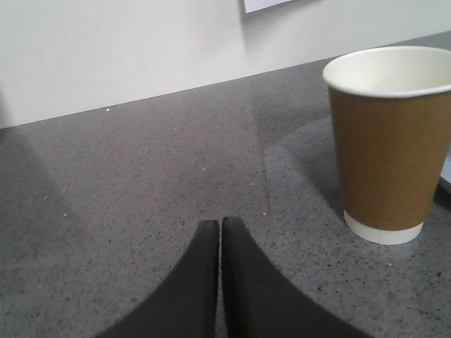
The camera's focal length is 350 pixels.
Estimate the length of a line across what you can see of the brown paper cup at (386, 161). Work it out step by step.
True size ~ 14.5 cm
Edge pixels: (386, 47), (386, 244)
Size in pixels = 244 - 47 = 197 px
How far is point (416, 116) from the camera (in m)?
0.197
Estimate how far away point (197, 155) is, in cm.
40.5
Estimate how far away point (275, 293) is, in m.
0.073
